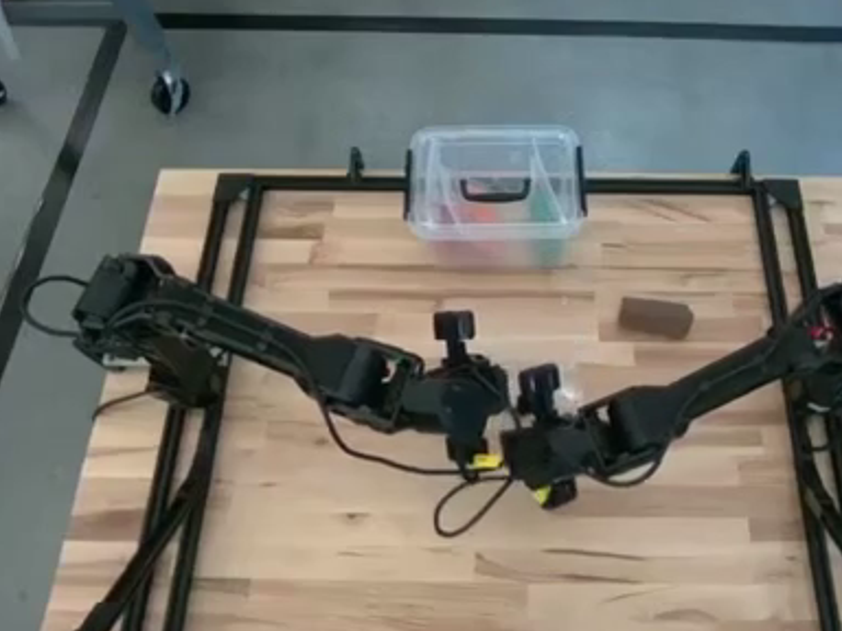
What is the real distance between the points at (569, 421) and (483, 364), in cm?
16.0
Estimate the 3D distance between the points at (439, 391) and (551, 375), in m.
0.254
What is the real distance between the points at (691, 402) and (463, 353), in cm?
26.5
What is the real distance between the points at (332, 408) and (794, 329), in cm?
46.0
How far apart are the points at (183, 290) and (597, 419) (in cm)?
45.0
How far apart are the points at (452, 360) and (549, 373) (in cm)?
13.8
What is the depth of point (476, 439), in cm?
81.6
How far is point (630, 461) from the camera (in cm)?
75.4
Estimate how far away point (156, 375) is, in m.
0.890
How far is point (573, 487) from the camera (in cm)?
90.7
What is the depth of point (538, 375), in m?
0.885
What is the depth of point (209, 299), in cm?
66.5
